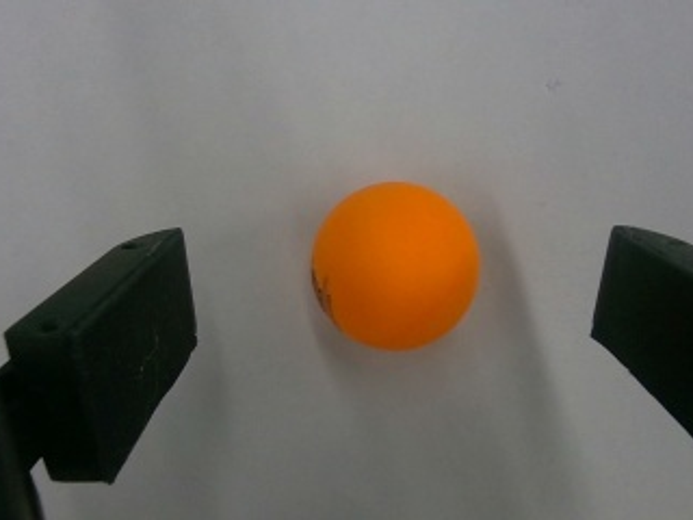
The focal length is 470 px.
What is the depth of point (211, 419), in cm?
13.3
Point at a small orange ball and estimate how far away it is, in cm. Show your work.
Position in the image: (395, 265)
Endpoints: (312, 266), (479, 266)
Size in pixels = 479 − 312 = 167 px
Physical size ≈ 3.7 cm
Distance = focal length × physical size / size in pixels = 470 × 3.7 / 167 = 10.4 cm
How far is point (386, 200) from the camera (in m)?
0.10
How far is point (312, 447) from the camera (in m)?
0.13
